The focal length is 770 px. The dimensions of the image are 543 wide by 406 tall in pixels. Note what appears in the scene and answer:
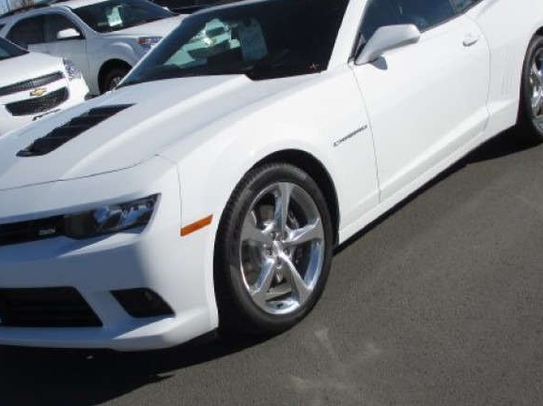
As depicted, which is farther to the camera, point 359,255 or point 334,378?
point 359,255

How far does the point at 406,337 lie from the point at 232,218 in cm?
88

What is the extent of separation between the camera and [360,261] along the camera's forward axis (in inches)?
161

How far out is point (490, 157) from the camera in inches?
218

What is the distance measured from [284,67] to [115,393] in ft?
5.99

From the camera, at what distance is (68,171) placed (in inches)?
125

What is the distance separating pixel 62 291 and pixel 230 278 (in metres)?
0.66

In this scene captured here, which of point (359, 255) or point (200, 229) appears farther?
point (359, 255)

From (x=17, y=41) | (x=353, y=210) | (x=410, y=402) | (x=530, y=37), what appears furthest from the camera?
(x=17, y=41)

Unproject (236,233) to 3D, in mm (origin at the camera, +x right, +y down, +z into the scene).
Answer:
(-145, 122, 3129)

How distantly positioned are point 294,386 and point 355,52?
1811 mm

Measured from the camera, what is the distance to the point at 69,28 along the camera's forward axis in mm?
10800

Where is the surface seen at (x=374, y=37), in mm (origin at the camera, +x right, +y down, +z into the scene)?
(516, -834, 3893)

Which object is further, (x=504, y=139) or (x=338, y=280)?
(x=504, y=139)

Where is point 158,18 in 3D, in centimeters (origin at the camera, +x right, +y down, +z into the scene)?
(-169, -276, 1129)

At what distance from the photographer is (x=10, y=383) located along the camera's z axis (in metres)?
3.38

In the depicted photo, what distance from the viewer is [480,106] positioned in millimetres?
4791

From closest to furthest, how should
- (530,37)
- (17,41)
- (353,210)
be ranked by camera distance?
(353,210) → (530,37) → (17,41)

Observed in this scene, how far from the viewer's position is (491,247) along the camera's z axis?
13.2 feet

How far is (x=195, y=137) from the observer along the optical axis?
10.4 ft

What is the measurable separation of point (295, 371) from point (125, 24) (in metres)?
8.89

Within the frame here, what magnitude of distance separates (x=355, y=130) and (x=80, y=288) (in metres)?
1.56

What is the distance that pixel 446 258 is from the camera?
396cm
